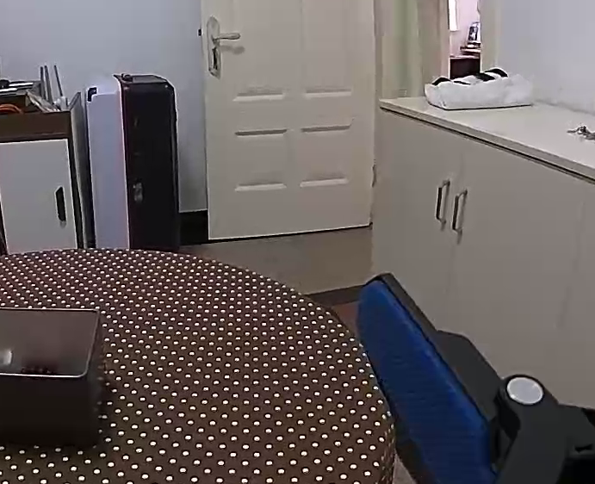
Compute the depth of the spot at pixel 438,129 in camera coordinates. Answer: 1.23m.
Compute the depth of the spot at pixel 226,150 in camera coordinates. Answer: 2.35m.
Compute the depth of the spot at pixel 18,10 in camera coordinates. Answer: 1.89m.
